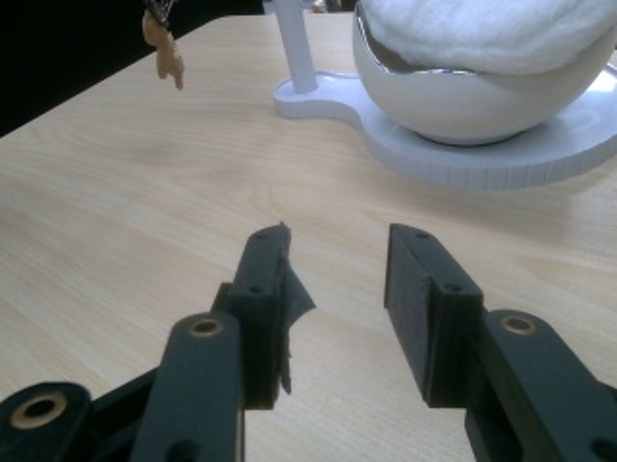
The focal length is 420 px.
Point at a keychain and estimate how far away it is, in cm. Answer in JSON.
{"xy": [160, 39], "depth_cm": 27.5}
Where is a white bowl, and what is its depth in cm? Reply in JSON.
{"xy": [467, 108], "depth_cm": 20.2}
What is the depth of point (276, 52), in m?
0.468
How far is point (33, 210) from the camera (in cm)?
32.7
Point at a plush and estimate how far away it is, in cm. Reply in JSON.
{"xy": [511, 37], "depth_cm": 16.6}
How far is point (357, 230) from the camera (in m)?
0.233
